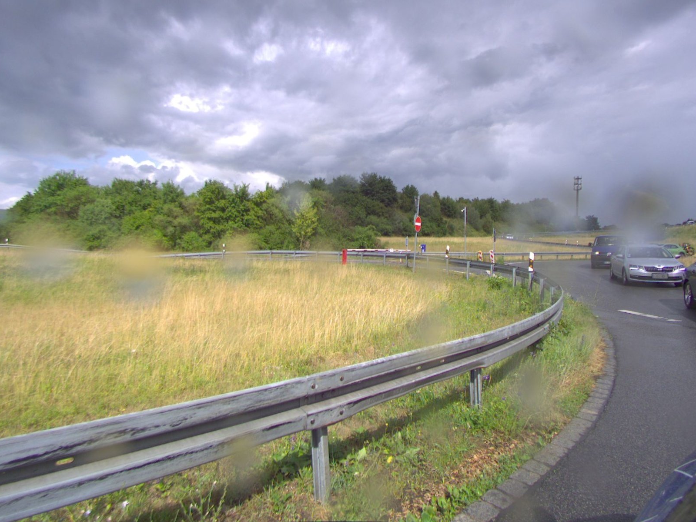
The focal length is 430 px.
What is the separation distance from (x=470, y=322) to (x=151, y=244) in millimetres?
48870

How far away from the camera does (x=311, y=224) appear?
4924 centimetres

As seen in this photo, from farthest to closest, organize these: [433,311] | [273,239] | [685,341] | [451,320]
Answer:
[273,239] → [433,311] → [451,320] → [685,341]

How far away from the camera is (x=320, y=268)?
2466 cm

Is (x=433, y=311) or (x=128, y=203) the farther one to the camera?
(x=128, y=203)

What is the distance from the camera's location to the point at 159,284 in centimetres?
2110

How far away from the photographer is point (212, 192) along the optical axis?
5313 cm

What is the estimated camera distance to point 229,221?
5140cm

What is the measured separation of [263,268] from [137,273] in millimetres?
7292

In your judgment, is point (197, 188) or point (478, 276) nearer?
point (478, 276)

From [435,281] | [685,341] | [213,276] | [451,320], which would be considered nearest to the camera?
[685,341]

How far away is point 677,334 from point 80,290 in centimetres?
2048

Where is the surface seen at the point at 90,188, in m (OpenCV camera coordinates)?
(-35.58, -9.61, 59.00)

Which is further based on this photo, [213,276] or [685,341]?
[213,276]

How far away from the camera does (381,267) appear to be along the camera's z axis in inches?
941

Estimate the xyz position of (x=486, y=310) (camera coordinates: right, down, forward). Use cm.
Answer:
(346, 119, 1082)

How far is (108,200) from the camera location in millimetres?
56879

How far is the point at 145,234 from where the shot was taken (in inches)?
2022

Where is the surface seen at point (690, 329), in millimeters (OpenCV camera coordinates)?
(6288, 1213, 8035)

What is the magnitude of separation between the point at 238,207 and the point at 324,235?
10.9 metres

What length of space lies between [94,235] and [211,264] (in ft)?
97.2

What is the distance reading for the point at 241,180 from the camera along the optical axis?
5218 centimetres

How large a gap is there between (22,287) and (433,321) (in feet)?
57.2
